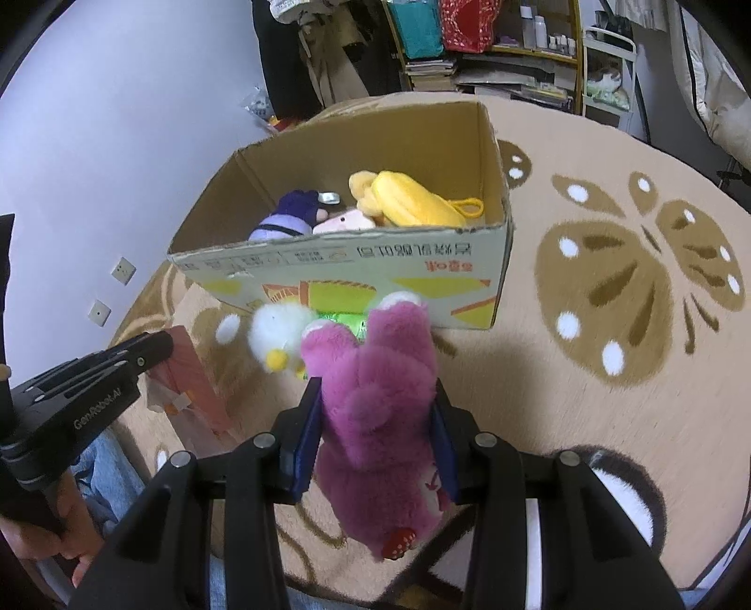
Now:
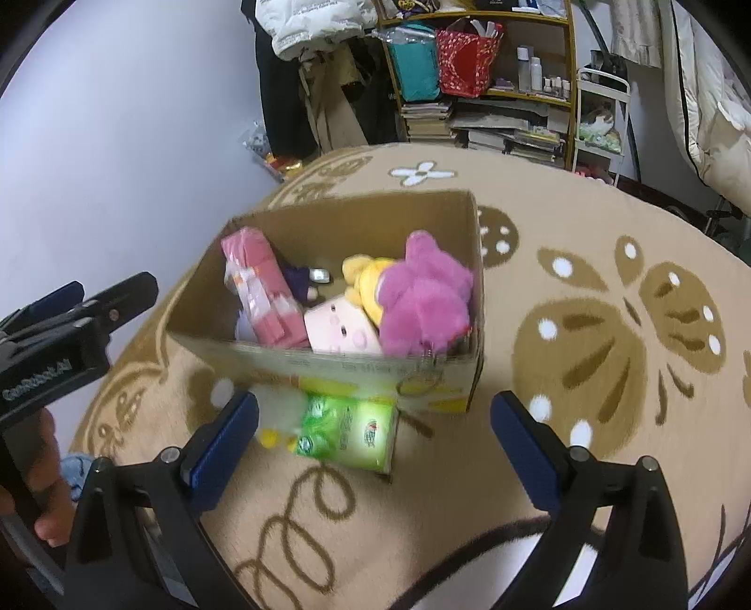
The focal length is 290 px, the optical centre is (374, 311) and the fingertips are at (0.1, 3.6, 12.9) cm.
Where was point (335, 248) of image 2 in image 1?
[342, 171]
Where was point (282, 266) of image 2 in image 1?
[289, 190]
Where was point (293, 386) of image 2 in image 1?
[302, 304]
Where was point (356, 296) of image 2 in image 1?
[371, 200]
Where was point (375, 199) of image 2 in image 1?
[385, 113]
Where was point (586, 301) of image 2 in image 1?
[605, 224]
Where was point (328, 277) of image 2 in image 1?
[338, 198]
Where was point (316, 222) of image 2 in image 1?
[324, 142]
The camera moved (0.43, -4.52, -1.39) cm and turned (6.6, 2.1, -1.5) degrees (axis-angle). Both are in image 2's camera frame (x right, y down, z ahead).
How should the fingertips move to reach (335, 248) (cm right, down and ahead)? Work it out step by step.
In image 1: (342, 171)
Lens distortion: too large to triangulate
Estimated depth ≈ 28.9 cm
Right of the camera ≈ -4.0 cm
Down from the camera ≈ -6.4 cm
Offset = (right, down, depth) - fingertips = (-4.0, -6.4, 28.9) - (0.1, 3.6, 12.9) = (-4.1, -10.0, 16.0) cm
If I closed now, would that point be between the fingertips? no
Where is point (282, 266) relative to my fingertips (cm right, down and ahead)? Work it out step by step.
In image 1: (289, 190)
Lens distortion: too large to triangulate
Estimated depth ≈ 29.8 cm
Right of the camera ≈ -9.9 cm
Down from the camera ≈ -4.8 cm
Offset = (right, down, depth) - fingertips = (-9.9, -4.8, 29.8) - (0.1, 3.6, 12.9) = (-10.0, -8.4, 16.9) cm
If I closed now, would that point be between the fingertips? no
